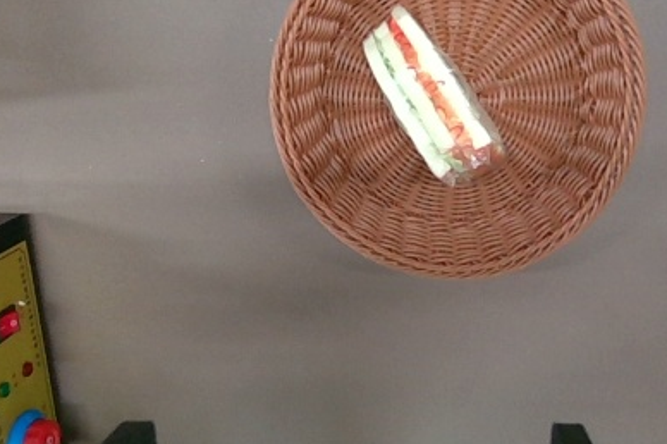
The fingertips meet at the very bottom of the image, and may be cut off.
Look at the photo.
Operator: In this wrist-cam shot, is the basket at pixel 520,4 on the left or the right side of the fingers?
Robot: right
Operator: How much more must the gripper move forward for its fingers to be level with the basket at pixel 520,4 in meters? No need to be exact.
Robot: 0.41m
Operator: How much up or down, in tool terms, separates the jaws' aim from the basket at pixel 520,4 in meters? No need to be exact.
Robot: up: 0.16m
